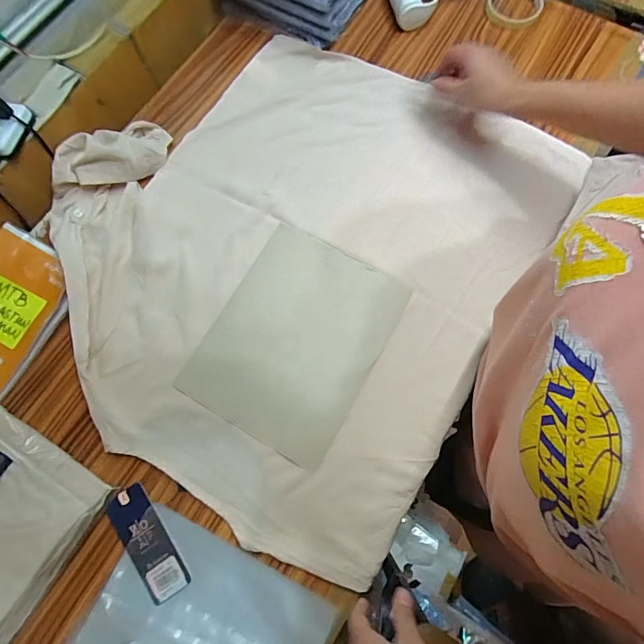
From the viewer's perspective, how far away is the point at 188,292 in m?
0.507

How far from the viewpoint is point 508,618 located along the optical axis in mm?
1148

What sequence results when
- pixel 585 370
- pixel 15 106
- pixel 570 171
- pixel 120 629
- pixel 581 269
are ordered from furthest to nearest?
pixel 570 171
pixel 15 106
pixel 120 629
pixel 581 269
pixel 585 370

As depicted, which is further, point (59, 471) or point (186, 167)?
point (186, 167)

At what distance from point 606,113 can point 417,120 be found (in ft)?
0.813

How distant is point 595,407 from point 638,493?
4.1 cm

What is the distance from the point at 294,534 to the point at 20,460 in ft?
0.997

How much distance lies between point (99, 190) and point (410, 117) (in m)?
0.458

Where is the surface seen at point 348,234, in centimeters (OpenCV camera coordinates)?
(3.6, -11.9, 52.9)

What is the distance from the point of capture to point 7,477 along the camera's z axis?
408 millimetres

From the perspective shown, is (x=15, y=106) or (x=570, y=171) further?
(x=570, y=171)

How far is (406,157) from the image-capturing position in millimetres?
561

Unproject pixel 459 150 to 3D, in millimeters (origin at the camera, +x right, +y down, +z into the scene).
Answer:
(198, -247, 565)

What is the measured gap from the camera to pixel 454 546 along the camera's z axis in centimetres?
115.5

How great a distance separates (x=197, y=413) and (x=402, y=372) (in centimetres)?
25.2

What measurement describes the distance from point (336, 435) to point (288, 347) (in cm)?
12.0

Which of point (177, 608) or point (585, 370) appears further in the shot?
point (177, 608)

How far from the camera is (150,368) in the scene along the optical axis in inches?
18.93

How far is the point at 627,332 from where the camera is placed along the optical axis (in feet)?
0.628

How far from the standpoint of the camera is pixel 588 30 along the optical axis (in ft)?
2.037

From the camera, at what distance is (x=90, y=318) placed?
0.488m

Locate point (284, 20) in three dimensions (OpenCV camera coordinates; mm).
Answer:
(-58, -469, 610)

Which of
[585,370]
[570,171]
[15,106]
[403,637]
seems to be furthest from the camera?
[570,171]
